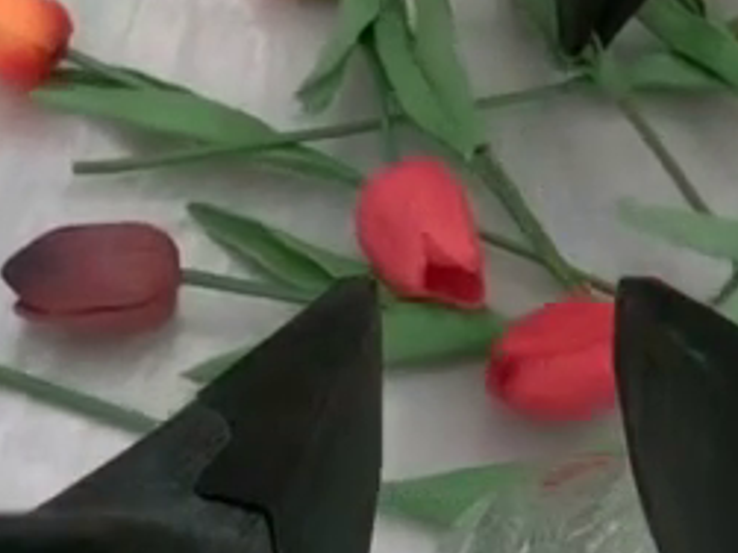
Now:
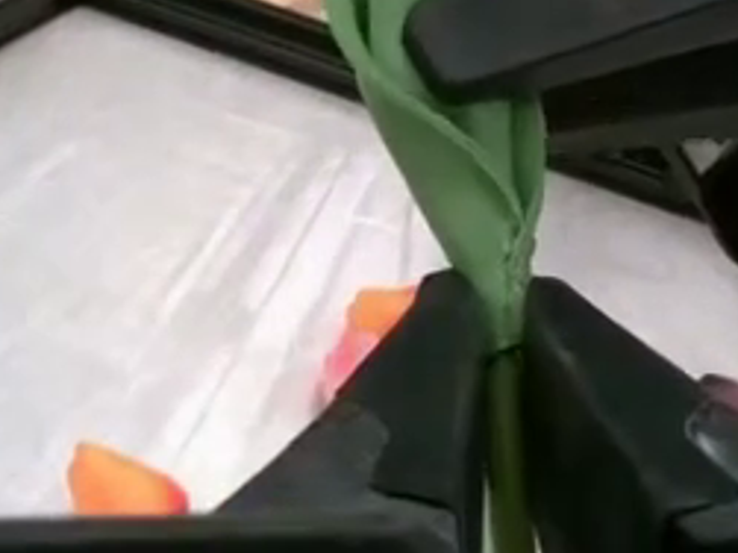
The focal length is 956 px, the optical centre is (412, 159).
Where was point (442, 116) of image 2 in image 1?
moved
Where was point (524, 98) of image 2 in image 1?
moved
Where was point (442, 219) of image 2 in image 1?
moved
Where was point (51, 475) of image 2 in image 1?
out of view
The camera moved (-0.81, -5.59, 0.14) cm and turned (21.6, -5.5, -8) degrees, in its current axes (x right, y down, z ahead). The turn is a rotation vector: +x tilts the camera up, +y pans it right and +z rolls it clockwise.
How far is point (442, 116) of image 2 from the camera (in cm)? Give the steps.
Match in image 1: it moved, so can't triangulate
Depth by eye ≈ 10.8 cm
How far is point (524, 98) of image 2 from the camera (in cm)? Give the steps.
Match in image 1: it moved, so can't triangulate
Depth by eye ≈ 11.0 cm
